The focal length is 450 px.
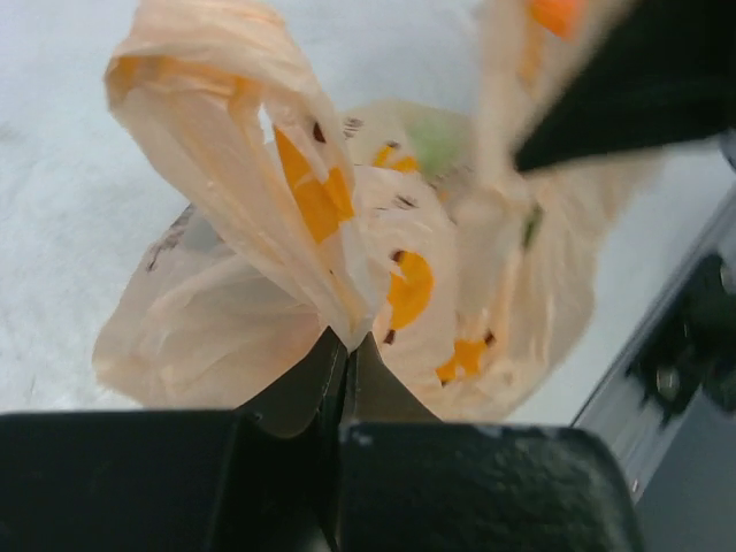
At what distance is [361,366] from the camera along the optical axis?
0.103 meters

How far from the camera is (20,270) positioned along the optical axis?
27.5cm

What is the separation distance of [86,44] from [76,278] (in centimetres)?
17.4

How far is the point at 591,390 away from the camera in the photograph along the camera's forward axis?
0.409m

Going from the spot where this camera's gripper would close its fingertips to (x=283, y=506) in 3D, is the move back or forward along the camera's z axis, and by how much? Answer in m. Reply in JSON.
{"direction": "back", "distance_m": 0.095}

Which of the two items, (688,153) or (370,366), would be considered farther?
(688,153)

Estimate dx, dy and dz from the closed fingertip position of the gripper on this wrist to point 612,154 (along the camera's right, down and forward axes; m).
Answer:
(0.111, -0.071, 0.043)

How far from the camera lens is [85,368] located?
0.275 m

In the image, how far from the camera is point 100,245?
29.5 centimetres

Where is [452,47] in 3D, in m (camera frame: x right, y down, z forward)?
(0.087, -0.232, 0.447)

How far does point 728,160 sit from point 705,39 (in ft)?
1.807

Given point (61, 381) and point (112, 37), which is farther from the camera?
point (112, 37)

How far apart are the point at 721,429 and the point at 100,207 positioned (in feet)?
1.954

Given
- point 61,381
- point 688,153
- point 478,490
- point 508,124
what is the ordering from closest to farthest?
point 478,490, point 508,124, point 61,381, point 688,153

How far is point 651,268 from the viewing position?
0.473m

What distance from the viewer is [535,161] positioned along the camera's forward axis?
0.198 metres

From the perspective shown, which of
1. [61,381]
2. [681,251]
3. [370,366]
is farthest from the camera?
[681,251]

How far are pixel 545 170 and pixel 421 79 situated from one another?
0.263 meters

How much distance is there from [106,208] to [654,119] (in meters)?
0.315

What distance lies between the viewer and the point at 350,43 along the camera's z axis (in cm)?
40.5

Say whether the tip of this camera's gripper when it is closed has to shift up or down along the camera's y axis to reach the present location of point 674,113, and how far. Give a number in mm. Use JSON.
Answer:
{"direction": "up", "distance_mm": 83}

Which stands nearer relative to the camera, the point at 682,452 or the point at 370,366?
the point at 370,366

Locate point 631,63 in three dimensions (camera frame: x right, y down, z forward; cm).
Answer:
(9.8, -8.0, 16.5)

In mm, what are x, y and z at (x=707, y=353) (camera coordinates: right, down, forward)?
(333, 70, 435)

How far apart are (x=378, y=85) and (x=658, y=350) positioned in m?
0.367

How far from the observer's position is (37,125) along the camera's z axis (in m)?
0.298

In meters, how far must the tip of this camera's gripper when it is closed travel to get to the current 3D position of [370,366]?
0.047
